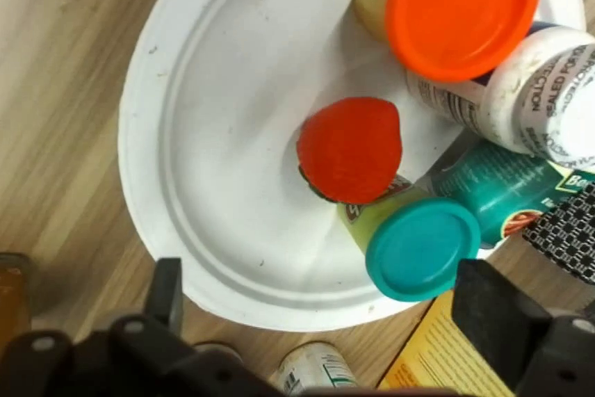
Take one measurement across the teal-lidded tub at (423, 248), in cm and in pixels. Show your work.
Physical size ≈ 4.7 cm
Opposite edges: (365, 261), (467, 210)
Size in the image = √((467 - 365)² + (261 - 210)²) = 114 px
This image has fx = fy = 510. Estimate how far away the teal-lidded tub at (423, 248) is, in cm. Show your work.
Depth = focal length · physical size / size in the image = 510 · 4.7 / 114 = 21.0 cm
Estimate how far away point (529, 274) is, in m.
0.321
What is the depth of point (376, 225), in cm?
21.5
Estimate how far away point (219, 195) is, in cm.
24.4
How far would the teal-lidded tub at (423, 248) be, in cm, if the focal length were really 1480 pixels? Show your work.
Depth = focal length · physical size / size in the image = 1480 · 4.7 / 114 = 61.0 cm
